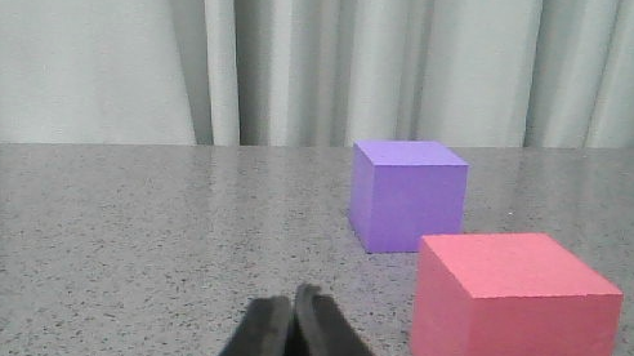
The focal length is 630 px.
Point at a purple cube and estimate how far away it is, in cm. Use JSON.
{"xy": [407, 183], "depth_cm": 39.3}
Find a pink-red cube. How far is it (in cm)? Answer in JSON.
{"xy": [516, 323], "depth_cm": 23.6}
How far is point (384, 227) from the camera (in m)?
0.402
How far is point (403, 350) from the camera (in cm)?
30.2
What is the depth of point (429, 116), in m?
0.692
